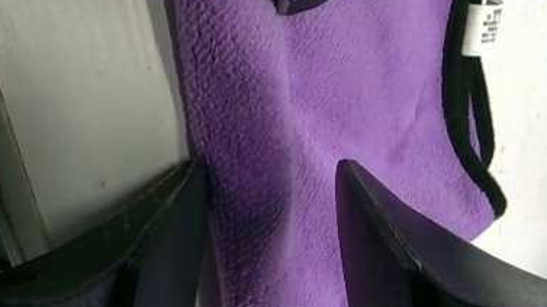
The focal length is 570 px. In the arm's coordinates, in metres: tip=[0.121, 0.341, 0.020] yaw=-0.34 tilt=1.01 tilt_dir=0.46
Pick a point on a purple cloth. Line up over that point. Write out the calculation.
Purple cloth: pixel (288, 96)
Spot straight below the gripper: (267, 174)
Offset right in the image ≈ 0.009 m
Offset up in the image ≈ 0.019 m
Image right, in the arm's axes = (cos(yaw), sin(yaw)) = (cos(-0.34), sin(-0.34)) = (0.943, -0.333)
Image up, in the arm's axes = (-sin(yaw), cos(yaw)) = (0.333, 0.943)
Move = offset right × image right + offset up × image up = 0.009 × (0.943, -0.333) + 0.019 × (0.333, 0.943) = (0.015, 0.015) m
New position = tip + move = (0.121, 0.341) + (0.015, 0.015) = (0.136, 0.356) m
Distance to move = √(0.015² + 0.015²) = 0.021 m
Lined up already (within 0.02 m)? 0.021 ≥ 0.02, so no
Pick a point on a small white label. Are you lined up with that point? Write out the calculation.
Small white label: pixel (482, 28)
Spot straight below the gripper: (267, 174)
Offset right in the image ≈ 0.118 m
Offset up in the image ≈ 0.031 m
Image right, in the arm's axes = (cos(yaw), sin(yaw)) = (cos(-0.34), sin(-0.34)) = (0.943, -0.333)
Image up, in the arm's axes = (-sin(yaw), cos(yaw)) = (0.333, 0.943)
Move = offset right × image right + offset up × image up = 0.118 × (0.943, -0.333) + 0.031 × (0.333, 0.943) = (0.122, -0.010) m
New position = tip + move = (0.121, 0.341) + (0.122, -0.010) = (0.243, 0.331) m
Distance to move = √(0.122² + (-0.010)²) = 0.122 m
Lined up (within 0.02 m)? 0.122 ≥ 0.02, so no
